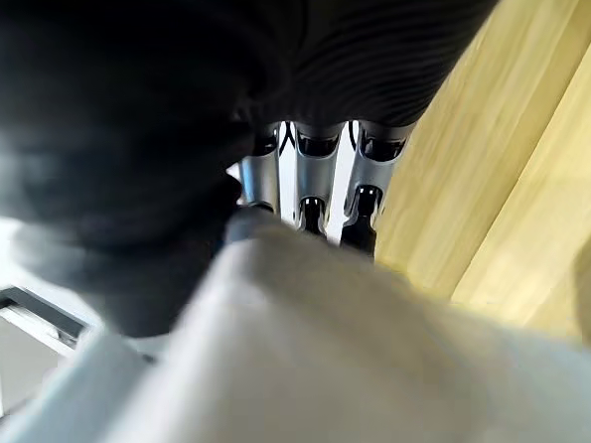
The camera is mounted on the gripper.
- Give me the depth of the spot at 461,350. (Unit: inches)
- Approx. 3.1 in.
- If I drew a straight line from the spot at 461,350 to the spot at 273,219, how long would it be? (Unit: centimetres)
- Approx. 6.2 cm.
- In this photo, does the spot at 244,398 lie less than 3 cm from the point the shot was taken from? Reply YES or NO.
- NO.
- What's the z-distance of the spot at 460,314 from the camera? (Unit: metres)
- Approx. 0.090 m.
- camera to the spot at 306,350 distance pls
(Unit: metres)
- Approx. 0.063 m.
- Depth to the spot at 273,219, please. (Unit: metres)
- Approx. 0.085 m.
